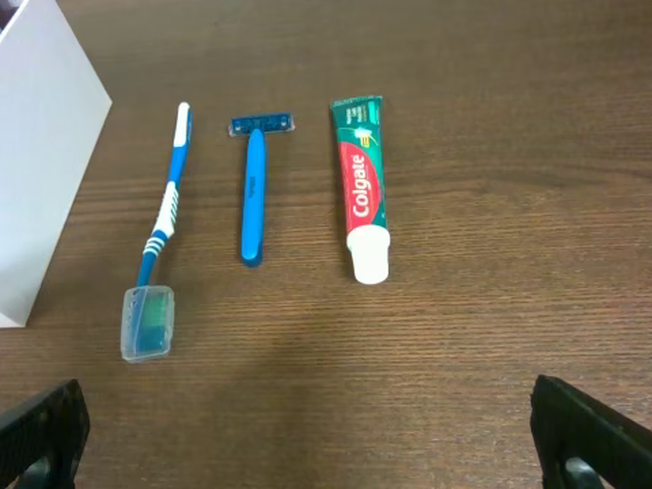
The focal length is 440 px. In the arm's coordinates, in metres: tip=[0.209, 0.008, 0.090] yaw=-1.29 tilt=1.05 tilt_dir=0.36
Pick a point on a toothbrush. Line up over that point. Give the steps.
Toothbrush: at (163, 226)
Where the gripper would land: (328, 475)
Gap right in the image ≈ -0.089 m
Gap up in the image ≈ 0.125 m
Image right, in the arm's axes = (cos(yaw), sin(yaw)) = (cos(-1.29), sin(-1.29)) = (0.277, -0.961)
Image up, in the arm's axes = (-sin(yaw), cos(yaw)) = (0.961, 0.277)
Move = gap right · image right + gap up · image up = -0.089 · (0.277, -0.961) + 0.125 · (0.961, 0.277) = (0.095, 0.120) m
Target = tip + move = (0.209, 0.008) + (0.095, 0.120) = (0.304, 0.128) m
Distance to move = √(0.095² + 0.120²) = 0.153 m
Lined up to begin with (within 0.02 m)? 0.153 ≥ 0.02, so no
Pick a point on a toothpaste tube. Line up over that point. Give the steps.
Toothpaste tube: at (353, 113)
Where the gripper would land: (328, 475)
Gap right in the image ≈ 0.023 m
Gap up in the image ≈ 0.206 m
Image right, in the arm's axes = (cos(yaw), sin(yaw)) = (cos(-1.29), sin(-1.29)) = (0.277, -0.961)
Image up, in the arm's axes = (-sin(yaw), cos(yaw)) = (0.961, 0.277)
Move = gap right · image right + gap up · image up = 0.023 · (0.277, -0.961) + 0.206 · (0.961, 0.277) = (0.204, 0.035) m
Target = tip + move = (0.209, 0.008) + (0.204, 0.035) = (0.413, 0.043) m
Distance to move = √(0.204² + 0.035²) = 0.207 m
Lined up to begin with (within 0.02 m)? 0.207 ≥ 0.02, so no
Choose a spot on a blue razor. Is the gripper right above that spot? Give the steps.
Blue razor: at (251, 127)
Where the gripper would land: (328, 475)
Gap right in the image ≈ -0.046 m
Gap up in the image ≈ 0.211 m
Image right, in the arm's axes = (cos(yaw), sin(yaw)) = (cos(-1.29), sin(-1.29)) = (0.277, -0.961)
Image up, in the arm's axes = (-sin(yaw), cos(yaw)) = (0.961, 0.277)
Move = gap right · image right + gap up · image up = -0.046 · (0.277, -0.961) + 0.211 · (0.961, 0.277) = (0.190, 0.103) m
Target = tip + move = (0.209, 0.008) + (0.190, 0.103) = (0.399, 0.111) m
Distance to move = √(0.190² + 0.103²) = 0.216 m
Lined up (within 0.02 m)? 0.216 ≥ 0.02, so no
